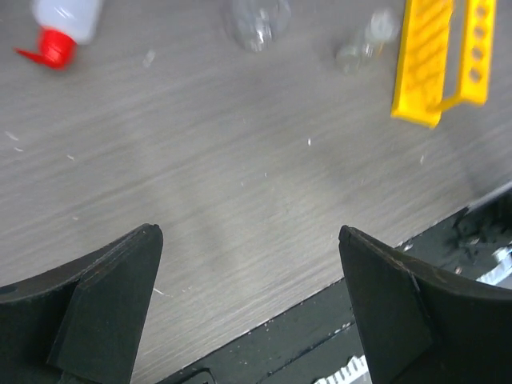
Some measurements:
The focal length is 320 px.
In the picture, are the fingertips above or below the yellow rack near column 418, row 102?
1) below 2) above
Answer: 1
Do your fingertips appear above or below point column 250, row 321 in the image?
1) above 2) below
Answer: 1
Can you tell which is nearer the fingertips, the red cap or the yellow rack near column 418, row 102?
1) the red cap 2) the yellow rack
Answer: 1
